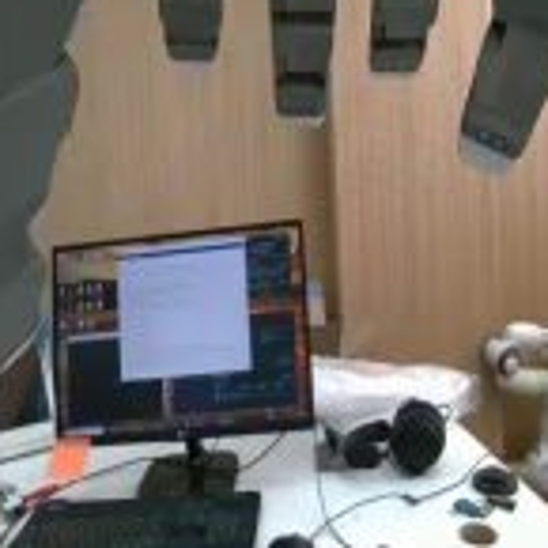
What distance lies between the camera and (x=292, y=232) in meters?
1.053

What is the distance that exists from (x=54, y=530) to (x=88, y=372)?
0.797ft

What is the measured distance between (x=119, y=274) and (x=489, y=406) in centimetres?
218.1

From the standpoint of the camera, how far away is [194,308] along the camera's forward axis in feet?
3.493

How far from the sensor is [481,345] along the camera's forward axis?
265.2 centimetres

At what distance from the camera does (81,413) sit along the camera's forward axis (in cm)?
107.7

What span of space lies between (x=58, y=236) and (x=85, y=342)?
1768 millimetres

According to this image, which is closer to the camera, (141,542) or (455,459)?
(141,542)

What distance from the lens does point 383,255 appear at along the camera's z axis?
8.397ft

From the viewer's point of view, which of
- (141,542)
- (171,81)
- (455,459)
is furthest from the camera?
(171,81)

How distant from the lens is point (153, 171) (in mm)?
2681

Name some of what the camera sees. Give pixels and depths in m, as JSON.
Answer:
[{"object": "keyboard", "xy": [134, 527], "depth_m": 0.920}, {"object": "monitor", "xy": [183, 330], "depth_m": 1.065}]

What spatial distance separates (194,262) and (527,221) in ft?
7.110

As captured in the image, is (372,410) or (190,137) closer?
(372,410)

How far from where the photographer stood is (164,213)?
2.694m

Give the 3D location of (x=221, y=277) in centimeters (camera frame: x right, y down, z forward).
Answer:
(-10.9, 0.5, 106.2)

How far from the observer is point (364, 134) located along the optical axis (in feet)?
8.273

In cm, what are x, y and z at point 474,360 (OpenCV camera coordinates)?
(101.8, 33.2, 265.0)
